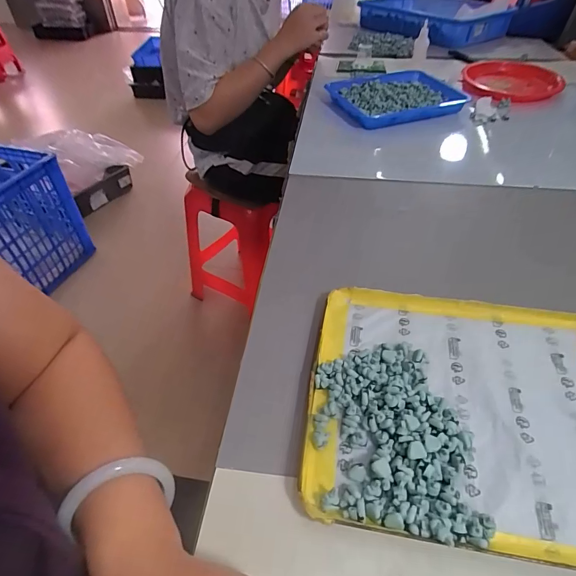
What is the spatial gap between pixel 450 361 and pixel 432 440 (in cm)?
8.2

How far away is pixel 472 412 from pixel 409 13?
3.827ft

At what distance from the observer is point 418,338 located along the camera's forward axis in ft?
1.103

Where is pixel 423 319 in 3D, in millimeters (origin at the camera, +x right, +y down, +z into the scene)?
(126, 30, 352)

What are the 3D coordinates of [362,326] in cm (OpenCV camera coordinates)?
(6.7, 3.5, 34.4)

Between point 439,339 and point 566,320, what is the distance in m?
0.117

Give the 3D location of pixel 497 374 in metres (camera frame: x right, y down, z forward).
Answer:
(0.171, 0.071, 0.309)

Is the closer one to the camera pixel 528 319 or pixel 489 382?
pixel 489 382

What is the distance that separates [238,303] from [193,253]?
10.44 inches

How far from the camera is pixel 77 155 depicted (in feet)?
6.488

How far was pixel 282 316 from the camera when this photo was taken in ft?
2.582

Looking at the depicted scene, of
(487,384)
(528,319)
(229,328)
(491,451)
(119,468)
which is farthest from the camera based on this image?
(229,328)

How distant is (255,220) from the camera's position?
109.4 cm

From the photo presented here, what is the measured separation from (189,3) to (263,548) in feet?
2.995

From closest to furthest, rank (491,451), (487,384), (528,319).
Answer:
1. (491,451)
2. (487,384)
3. (528,319)

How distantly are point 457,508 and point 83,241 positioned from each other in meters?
1.710

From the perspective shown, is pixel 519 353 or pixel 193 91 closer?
pixel 519 353

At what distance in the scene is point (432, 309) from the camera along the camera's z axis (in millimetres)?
361

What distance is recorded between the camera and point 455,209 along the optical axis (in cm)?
57.1

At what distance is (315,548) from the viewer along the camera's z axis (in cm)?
23.3

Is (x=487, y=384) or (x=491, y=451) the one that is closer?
(x=491, y=451)

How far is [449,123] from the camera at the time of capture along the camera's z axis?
681 mm

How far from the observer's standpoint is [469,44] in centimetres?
97.3
